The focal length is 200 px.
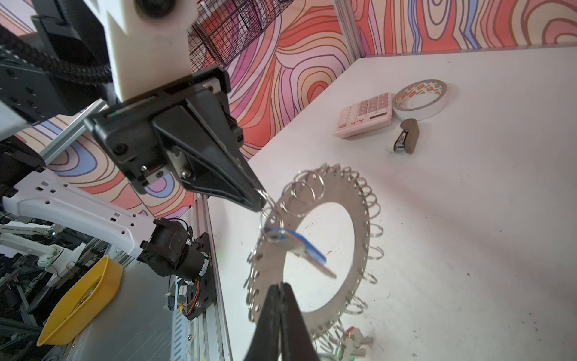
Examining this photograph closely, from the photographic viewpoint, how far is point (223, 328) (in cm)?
35.3

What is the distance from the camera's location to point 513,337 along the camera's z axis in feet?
0.603

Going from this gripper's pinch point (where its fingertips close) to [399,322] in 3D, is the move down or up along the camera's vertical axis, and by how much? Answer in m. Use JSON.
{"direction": "down", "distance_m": 0.104}

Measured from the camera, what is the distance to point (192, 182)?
0.518 ft

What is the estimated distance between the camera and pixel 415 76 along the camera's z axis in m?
0.480

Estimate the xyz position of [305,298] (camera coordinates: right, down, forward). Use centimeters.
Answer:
(4.3, 17.0, 30.8)

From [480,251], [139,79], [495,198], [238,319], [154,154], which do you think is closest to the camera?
[139,79]

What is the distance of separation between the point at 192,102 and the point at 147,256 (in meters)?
0.359

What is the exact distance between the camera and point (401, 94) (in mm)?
437

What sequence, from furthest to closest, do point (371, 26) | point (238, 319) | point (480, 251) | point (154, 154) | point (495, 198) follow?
point (371, 26) → point (238, 319) → point (495, 198) → point (480, 251) → point (154, 154)

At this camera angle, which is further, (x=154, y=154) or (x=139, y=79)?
(x=154, y=154)

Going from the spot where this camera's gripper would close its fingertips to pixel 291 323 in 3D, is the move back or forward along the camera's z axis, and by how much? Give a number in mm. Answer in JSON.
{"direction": "back", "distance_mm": 26}

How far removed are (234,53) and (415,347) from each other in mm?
658

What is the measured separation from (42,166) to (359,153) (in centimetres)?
56.7

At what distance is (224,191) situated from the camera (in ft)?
0.464

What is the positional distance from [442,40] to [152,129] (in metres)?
0.674

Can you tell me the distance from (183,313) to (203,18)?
2.138ft

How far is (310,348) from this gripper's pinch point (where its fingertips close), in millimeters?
37

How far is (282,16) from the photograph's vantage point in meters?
0.612

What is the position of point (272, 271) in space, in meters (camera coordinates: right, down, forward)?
(-0.003, 0.054, 0.127)

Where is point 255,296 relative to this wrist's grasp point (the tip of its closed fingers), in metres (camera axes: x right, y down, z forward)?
(-0.012, 0.016, 0.029)

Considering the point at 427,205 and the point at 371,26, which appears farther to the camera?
the point at 371,26

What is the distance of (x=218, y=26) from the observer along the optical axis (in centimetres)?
53.3

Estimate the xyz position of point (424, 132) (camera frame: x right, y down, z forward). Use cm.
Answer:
(27.2, -8.2, 37.0)

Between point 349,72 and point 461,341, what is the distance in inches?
27.07

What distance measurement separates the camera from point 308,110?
2.222 feet
